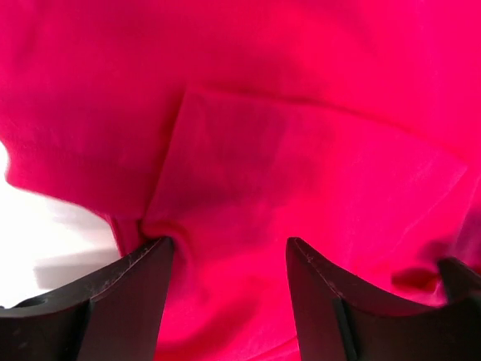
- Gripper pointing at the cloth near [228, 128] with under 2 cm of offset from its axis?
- no
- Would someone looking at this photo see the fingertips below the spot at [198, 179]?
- yes
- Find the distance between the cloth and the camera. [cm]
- 12.9 cm
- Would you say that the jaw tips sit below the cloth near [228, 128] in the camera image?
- yes
